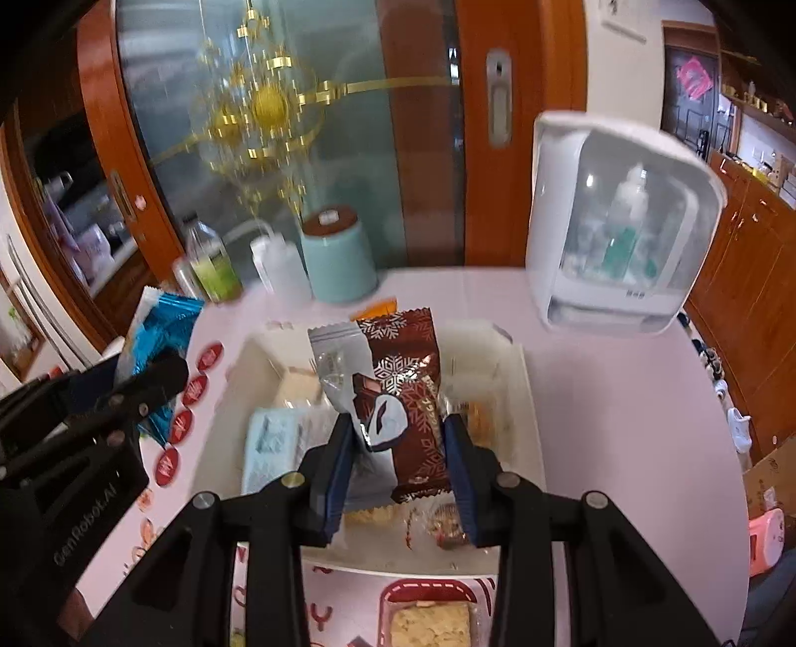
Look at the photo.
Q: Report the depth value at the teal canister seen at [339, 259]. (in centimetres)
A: It's 43 centimetres away.
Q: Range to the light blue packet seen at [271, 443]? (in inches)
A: Estimated at 11 inches.
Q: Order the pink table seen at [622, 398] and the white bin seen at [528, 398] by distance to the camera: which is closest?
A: Going with the white bin.
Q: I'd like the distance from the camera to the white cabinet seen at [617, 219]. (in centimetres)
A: Somewhere near 28 centimetres.
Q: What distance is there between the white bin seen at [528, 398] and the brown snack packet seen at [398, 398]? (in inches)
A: About 7 inches, straight-line.
